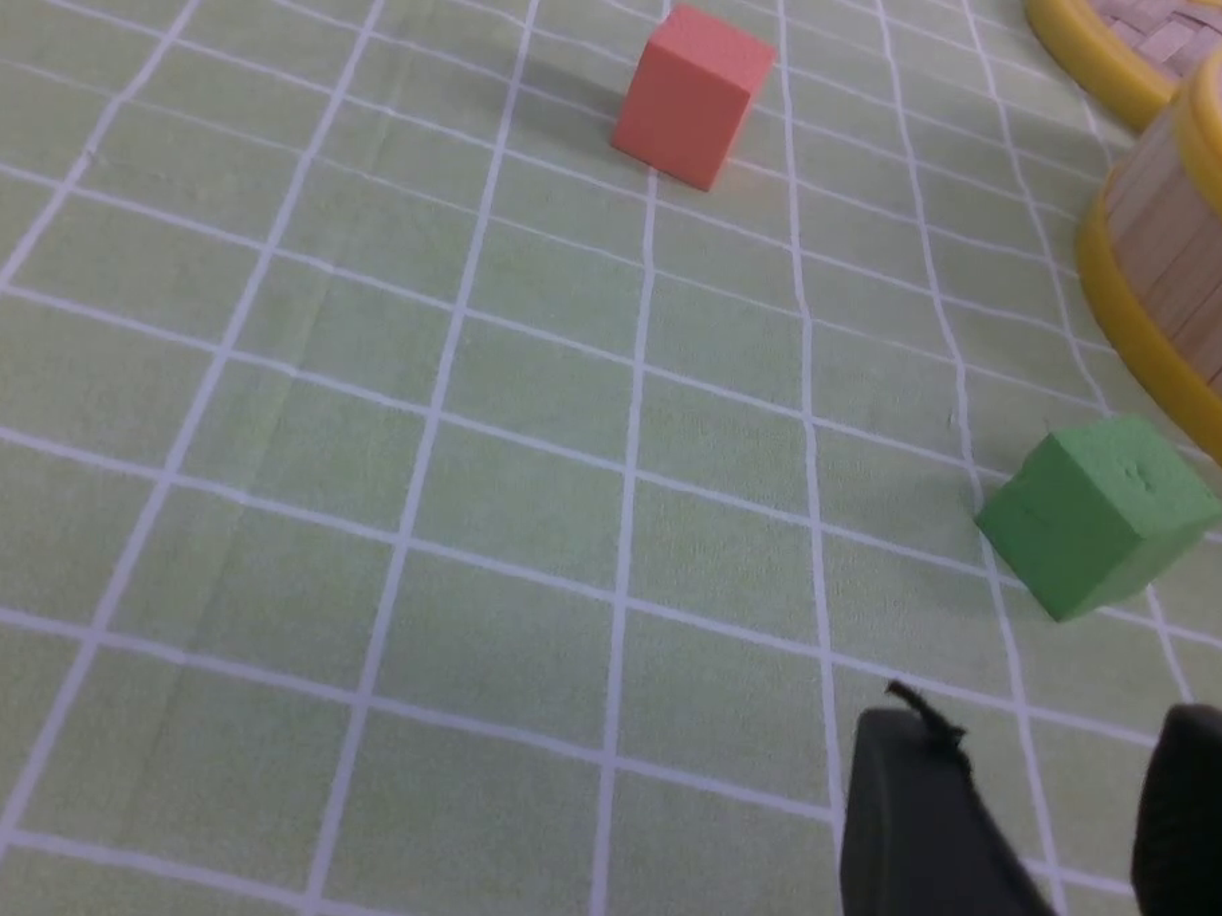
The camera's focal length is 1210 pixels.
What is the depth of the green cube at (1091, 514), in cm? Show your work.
Real span ≈ 4.9 cm
Opposite edges: (1018, 577), (1171, 447)
Apparent span = √((1171 - 1018)² + (577 - 447)²) = 201 px
Distance from the camera = focal length × real span / apparent span = 1210 × 4.9 / 201 = 29.5 cm
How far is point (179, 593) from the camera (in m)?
0.227
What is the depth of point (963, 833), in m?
0.093
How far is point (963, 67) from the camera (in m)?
0.515
